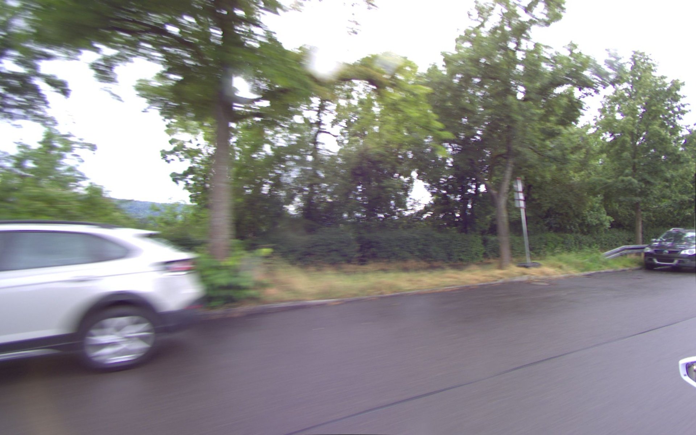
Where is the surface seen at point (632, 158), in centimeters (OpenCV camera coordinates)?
(1210, -255, 1530)

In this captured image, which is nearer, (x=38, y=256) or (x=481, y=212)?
(x=38, y=256)

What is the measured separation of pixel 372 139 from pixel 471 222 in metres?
7.96

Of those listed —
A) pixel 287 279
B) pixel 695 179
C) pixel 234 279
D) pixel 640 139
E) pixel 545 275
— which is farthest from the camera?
pixel 695 179

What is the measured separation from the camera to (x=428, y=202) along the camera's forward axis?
1551 cm

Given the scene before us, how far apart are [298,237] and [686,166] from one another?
59.0 ft

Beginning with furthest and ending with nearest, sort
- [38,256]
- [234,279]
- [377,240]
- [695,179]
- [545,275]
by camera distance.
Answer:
[695,179]
[377,240]
[545,275]
[234,279]
[38,256]

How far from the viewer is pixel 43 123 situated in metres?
14.5

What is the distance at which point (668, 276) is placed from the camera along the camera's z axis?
10.8 metres

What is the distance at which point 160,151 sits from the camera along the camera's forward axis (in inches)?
735

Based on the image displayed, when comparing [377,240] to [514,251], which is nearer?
[377,240]

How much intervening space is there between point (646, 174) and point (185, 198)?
80.2ft

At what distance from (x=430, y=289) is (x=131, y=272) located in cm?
631

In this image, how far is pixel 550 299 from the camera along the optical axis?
287 inches

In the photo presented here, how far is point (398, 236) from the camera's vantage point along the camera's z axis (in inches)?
533

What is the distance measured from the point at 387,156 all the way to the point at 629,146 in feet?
36.0

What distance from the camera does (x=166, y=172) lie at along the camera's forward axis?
20.0 metres

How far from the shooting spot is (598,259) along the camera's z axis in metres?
13.2

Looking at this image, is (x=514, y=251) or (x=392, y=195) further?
(x=514, y=251)

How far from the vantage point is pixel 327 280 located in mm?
7528

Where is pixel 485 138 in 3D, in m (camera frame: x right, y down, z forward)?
(4.25, -2.47, 11.26)

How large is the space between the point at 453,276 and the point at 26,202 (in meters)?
12.3

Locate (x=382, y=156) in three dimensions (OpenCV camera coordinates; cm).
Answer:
(125, -241, 1400)
